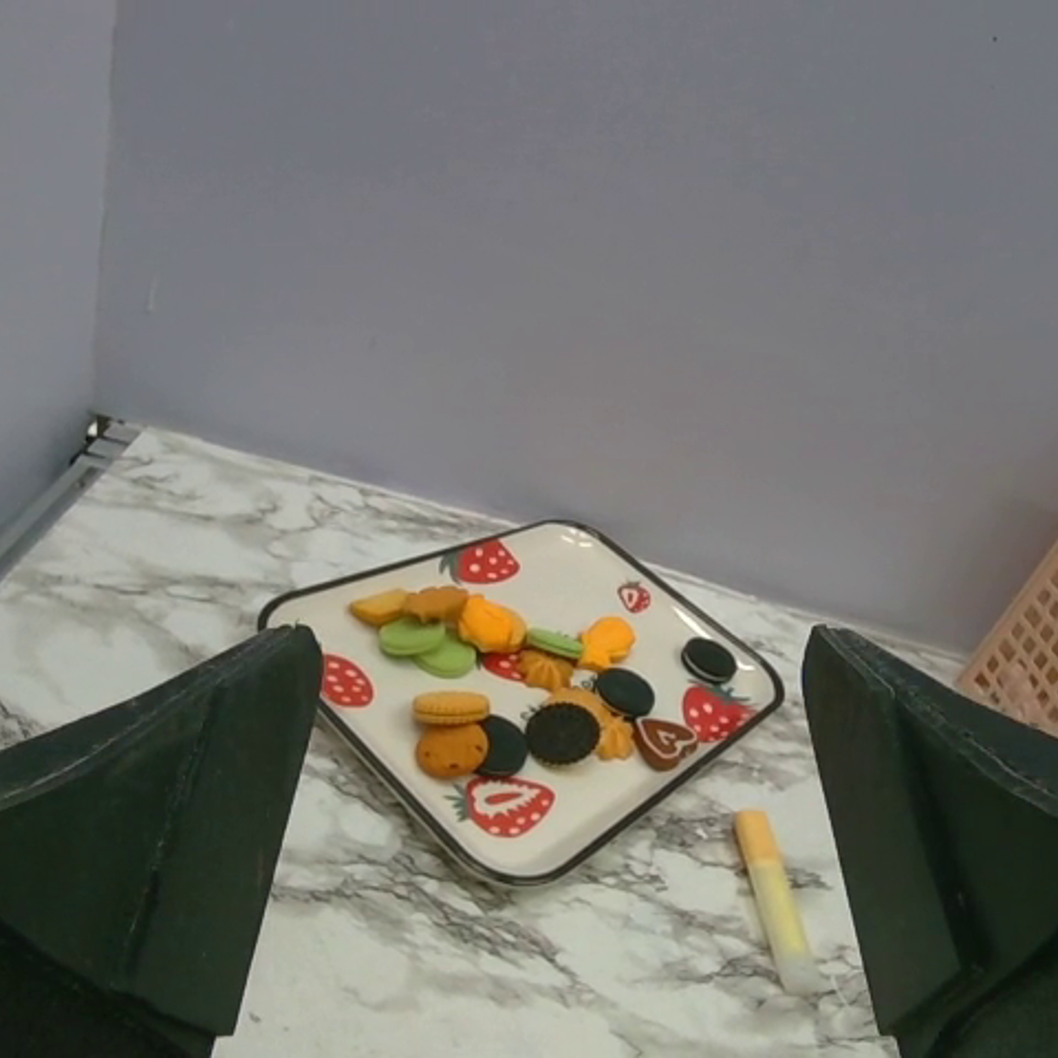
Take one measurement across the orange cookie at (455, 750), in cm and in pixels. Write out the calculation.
True size ≈ 4.2 cm
Opposite edges: (417, 753), (487, 749)
Apparent size = √((487 − 417)² + (753 − 749)²) = 70 px
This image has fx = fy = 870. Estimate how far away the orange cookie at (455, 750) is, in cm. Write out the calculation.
Distance from the camera = focal length × true size ÷ apparent size = 870 × 4.2 ÷ 70 = 52.2 cm
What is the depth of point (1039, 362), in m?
0.742
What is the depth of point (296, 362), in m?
0.718
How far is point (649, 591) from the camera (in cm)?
77.3
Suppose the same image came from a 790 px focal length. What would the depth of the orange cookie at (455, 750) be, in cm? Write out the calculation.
Distance from the camera = focal length × true size ÷ apparent size = 790 × 4.2 ÷ 70 = 47.4 cm
